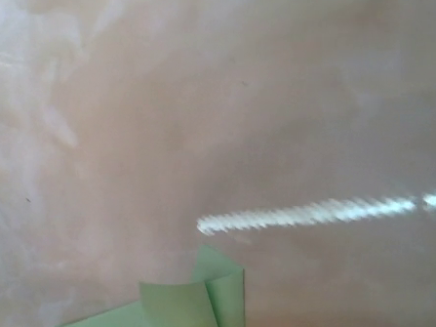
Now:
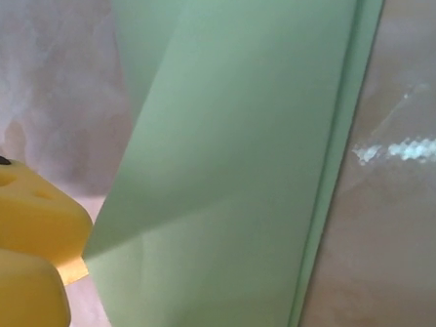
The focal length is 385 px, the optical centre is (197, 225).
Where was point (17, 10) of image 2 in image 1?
out of view
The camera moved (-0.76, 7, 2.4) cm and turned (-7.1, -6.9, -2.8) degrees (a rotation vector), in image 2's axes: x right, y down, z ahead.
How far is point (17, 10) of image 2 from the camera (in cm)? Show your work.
Match in image 1: out of view, so can't triangulate
Depth by eye ≈ 15.2 cm
